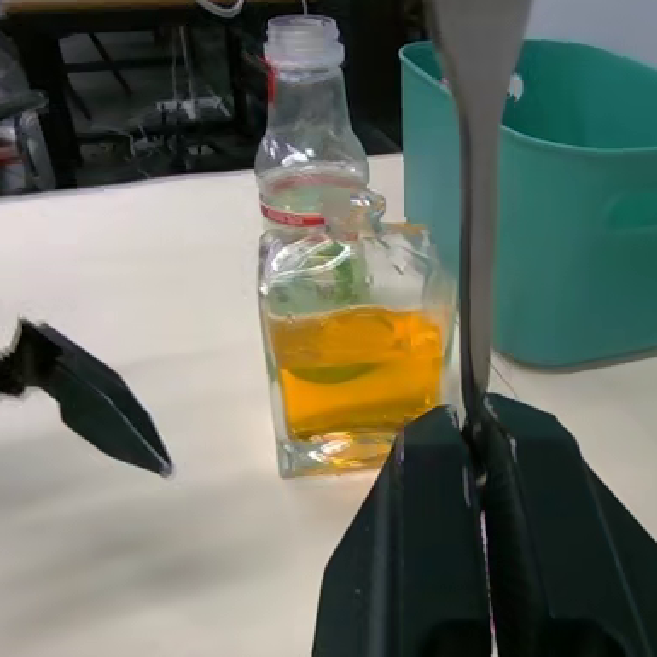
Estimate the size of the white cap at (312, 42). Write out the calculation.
Actual size ≈ 3.9 cm
Edge pixels: (265, 42), (340, 42)
Apparent size = 340 − 265 = 75 px
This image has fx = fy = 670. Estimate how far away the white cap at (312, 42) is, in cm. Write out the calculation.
Distance from the camera = focal length × actual size ÷ apparent size = 670 × 3.9 ÷ 75 = 34.8 cm
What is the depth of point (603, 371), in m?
0.429
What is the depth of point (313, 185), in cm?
35.7
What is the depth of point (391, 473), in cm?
7.5
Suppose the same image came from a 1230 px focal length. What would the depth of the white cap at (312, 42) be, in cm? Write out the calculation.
Distance from the camera = focal length × actual size ÷ apparent size = 1230 × 3.9 ÷ 75 = 64.0 cm
